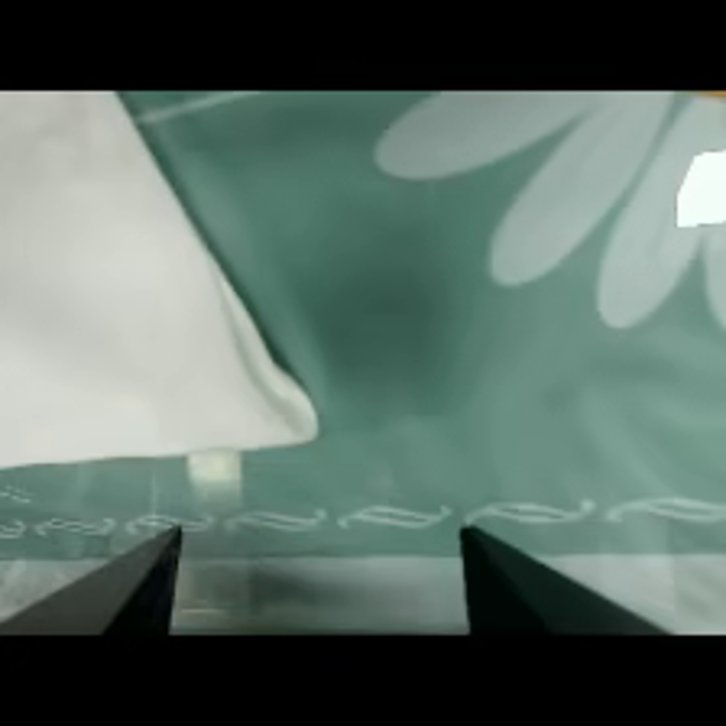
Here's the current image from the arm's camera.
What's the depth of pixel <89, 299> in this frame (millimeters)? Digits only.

181

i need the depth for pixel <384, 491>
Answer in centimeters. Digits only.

22.7

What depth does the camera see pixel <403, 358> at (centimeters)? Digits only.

18.2

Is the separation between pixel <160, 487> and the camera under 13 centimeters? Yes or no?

no

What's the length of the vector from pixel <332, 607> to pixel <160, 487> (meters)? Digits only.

0.094

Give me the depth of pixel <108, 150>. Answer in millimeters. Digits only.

148

